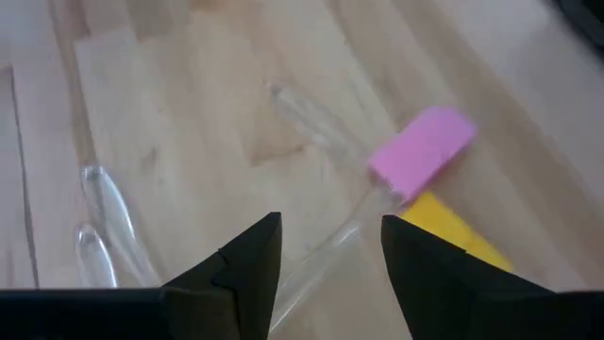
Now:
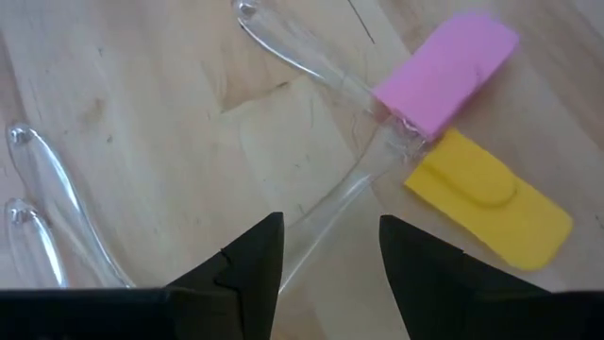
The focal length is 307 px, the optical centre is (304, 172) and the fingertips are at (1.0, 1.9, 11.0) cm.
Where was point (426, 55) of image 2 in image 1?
[409, 135]
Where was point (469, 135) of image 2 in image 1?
[439, 198]
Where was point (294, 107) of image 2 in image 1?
[308, 167]
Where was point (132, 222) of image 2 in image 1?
[174, 247]
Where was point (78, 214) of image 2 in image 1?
[131, 238]
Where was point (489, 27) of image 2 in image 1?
[454, 120]
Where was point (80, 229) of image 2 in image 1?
[132, 250]
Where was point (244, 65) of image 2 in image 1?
[271, 132]
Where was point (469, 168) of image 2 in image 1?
[437, 223]
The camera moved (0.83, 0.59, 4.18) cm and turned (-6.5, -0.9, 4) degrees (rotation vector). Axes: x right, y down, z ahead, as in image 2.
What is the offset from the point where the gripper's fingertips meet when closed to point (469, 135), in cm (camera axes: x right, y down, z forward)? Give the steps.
In image 1: (439, 198)
Lens distortion: small
With the camera's turn undone = (439, 198) rotated by (6.5, 0.9, -4) degrees = (445, 153)
Disparity in x = 445 - 469 = -24 px
Pixels from centre = 445 - 304 = 141 px
Depth = (focal length × move right - pixels from centre × move ahead) / disparity = (307 × 0.83 - 141 × 4.18) / (-24) = (254.81 - 589.38) / (-24) = -334.57 / (-24) = 13.9 cm
Right of the camera = (x - centre x) × depth / focal length = (469 - 304) × 13.9 / 307 = 7.5 cm
Down from the camera = (y - centre y) × depth / focal length = (135 - 172) × 13.9 / 307 = -1.7 cm
Offset = (right, down, depth) - fingertips = (7.5, -1.7, 13.9) - (1.0, 1.9, 11.0) = (6.5, -3.6, 2.9) cm
If I closed now, would that point be between the fingertips? no
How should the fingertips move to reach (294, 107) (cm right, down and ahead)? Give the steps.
In image 1: (308, 167)
Lens distortion: small
With the camera's turn undone = (308, 167) rotated by (6.5, 0.9, -4) degrees = (311, 132)
Disparity in y = 132 - 107 = 25 px
Pixels from centre = 132 - 172 = -40 px
Depth = (focal length × move down - pixels from centre × move ahead) / disparity = (307 × 0.59 - (-40) × 4.18) / 25 = (181.13 - (-167.2)) / 25 = 348.33 / 25 = 13.9 cm
Right of the camera = (x - centre x) × depth / focal length = (294 - 304) × 13.9 / 307 = -0.5 cm
Down from the camera = (y - centre y) × depth / focal length = (107 - 172) × 13.9 / 307 = -2.9 cm
Offset = (right, down, depth) - fingertips = (-0.5, -2.9, 13.9) - (1.0, 1.9, 11.0) = (-1.5, -4.8, 2.9) cm
If I closed now, would that point be between the fingertips? no
